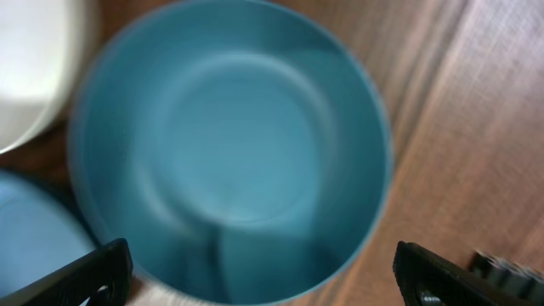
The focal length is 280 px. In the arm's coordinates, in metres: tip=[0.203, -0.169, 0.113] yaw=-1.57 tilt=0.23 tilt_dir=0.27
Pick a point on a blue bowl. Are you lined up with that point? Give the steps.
Blue bowl: pixel (231, 150)
Where the gripper would land: (280, 164)
Offset right in the image ≈ -0.038 m
Offset up in the image ≈ 0.012 m
Image right, in the arm's axes = (cos(yaw), sin(yaw)) = (cos(-1.57), sin(-1.57)) = (0.001, -1.000)
Image up, in the arm's axes = (-sin(yaw), cos(yaw)) = (1.000, 0.001)
Move = offset right * image right + offset up * image up = -0.038 * (0.001, -1.000) + 0.012 * (1.000, 0.001) = (0.012, 0.038) m
Target = tip + move = (0.203, -0.169) + (0.012, 0.038) = (0.215, -0.131) m
Length of the move = sqrt(0.012^2 + 0.038^2) = 0.040 m
Lined up (within 0.02 m)? 0.040 >= 0.02, so no
